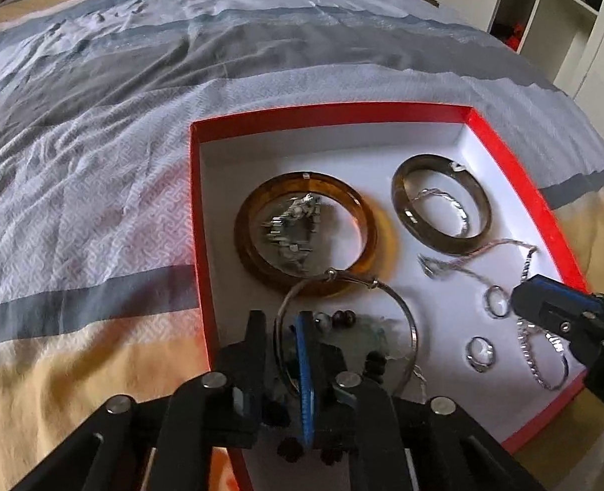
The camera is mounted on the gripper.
(1) How far apart are pixel x=423, y=275 and pixel x=389, y=128 in real space, point to point?
Solution: 103mm.
(2) does the camera sit more than 56mm from pixel x=289, y=473
(yes/no)
Solution: Yes.
(3) Distance from pixel x=445, y=86 to pixel x=289, y=473?
Solution: 358mm.
(4) How far away from the viewer does pixel x=330, y=305 sit?
Solution: 147mm.
